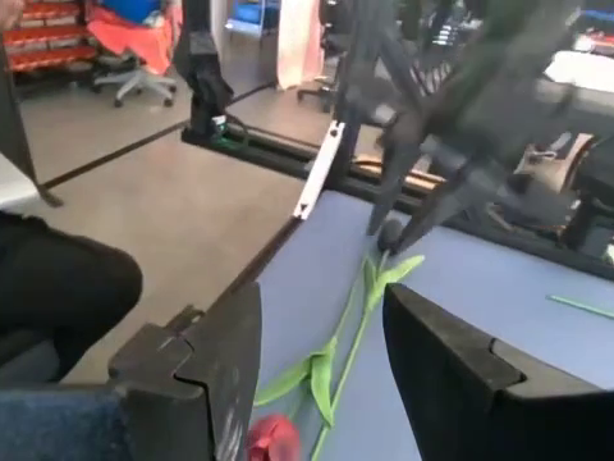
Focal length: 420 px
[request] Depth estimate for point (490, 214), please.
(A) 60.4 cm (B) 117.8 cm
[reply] A
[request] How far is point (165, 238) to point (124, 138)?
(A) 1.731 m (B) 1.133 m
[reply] B
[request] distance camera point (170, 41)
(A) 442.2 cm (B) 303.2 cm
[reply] B
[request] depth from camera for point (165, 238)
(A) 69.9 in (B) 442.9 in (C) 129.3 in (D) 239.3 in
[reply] A
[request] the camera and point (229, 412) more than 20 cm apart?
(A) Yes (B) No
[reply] B
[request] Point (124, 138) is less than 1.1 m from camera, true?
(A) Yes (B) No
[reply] B
